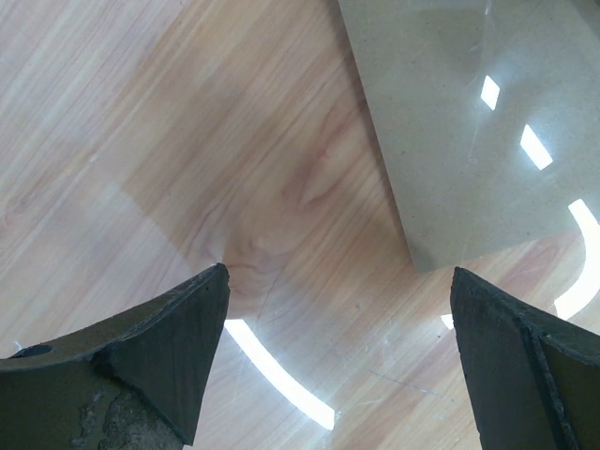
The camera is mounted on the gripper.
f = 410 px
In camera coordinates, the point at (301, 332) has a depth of 6.9 in.
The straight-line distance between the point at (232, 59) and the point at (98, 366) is 4.8 in.
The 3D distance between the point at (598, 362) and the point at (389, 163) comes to 4.1 in.
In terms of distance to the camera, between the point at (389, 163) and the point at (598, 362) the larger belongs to the point at (389, 163).
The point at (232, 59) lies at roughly 6.1 in from the camera.
